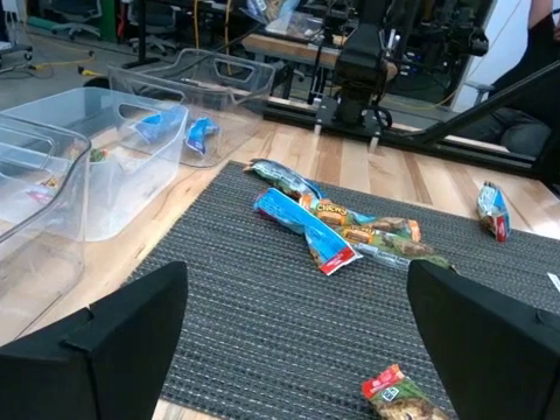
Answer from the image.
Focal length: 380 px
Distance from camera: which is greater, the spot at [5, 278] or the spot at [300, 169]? The spot at [300, 169]
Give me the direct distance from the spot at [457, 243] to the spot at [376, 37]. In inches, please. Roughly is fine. 15 in
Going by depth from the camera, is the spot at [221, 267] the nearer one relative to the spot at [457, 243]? Yes
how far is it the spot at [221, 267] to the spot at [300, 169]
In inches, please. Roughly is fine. 10 in
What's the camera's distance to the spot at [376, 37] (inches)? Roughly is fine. 25 in
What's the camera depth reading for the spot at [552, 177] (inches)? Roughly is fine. 27 in
